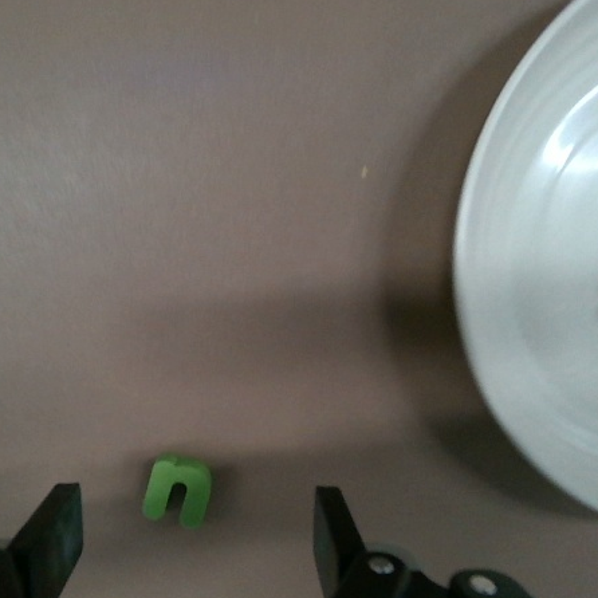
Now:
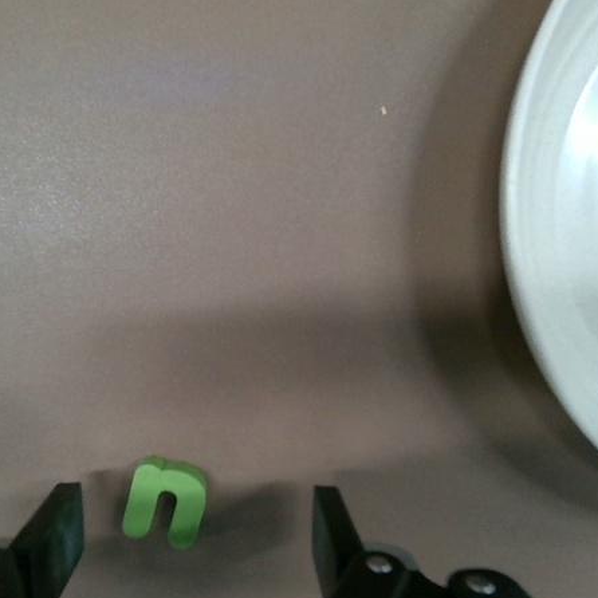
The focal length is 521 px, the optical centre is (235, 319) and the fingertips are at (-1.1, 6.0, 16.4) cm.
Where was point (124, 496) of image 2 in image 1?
[142, 484]
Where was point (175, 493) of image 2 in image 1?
[186, 484]
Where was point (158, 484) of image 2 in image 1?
[172, 477]
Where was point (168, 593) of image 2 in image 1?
[176, 563]
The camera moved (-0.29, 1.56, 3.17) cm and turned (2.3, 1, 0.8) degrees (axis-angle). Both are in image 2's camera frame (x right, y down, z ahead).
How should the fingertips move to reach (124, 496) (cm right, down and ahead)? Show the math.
Same point in image 1: (142, 484)
Lens distortion: small
Without the rotation = (142, 484) rotated by (-2.3, -1, -0.8) degrees = (134, 509)
Shift in y = 509 − 496 = 13 px
Pixels from centre = 509 − 319 = 190 px
Depth = (focal length × move down − pixels from centre × move ahead) ÷ shift = (521 × 1.56 − 190 × 3.17) ÷ 13 = (812.76 − 602.3) ÷ 13 = 210.46 ÷ 13 = 16.2 cm
Right of the camera = (x − centre x) × depth ÷ focal length = (124 − 235) × 16.2 ÷ 521 = -3.5 cm
Down from the camera = (y − centre y) × depth ÷ focal length = (496 − 319) × 16.2 ÷ 521 = 5.5 cm
Offset = (right, down, depth) − fingertips = (-3.5, 5.5, 16.2) − (-1.1, 6.0, 16.4) = (-2.4, -0.5, -0.2) cm
Would the fingertips close on that exact spot? maybe
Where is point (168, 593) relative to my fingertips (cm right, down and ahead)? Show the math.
Same point in image 1: (176, 563)
Lens distortion: small
Without the rotation = (176, 563) rotated by (-2.3, -1, -0.8) degrees = (169, 590)
Shift in y = 590 − 593 = -3 px, too small to triangulate
Estimated depth ≈ 16.8 cm
Right of the camera = (x − centre x) × depth ÷ focal length = (168 − 235) × 16.8 ÷ 521 = -2.2 cm
Down from the camera = (y − centre y) × depth ÷ focal length = (593 − 319) × 16.8 ÷ 521 = 8.8 cm
Offset = (right, down, depth) − fingertips = (-2.2, 8.8, 16.8) − (-1.1, 6.0, 16.4) = (-1.1, 2.8, 0.4) cm
Would the fingertips close on that exact spot? no
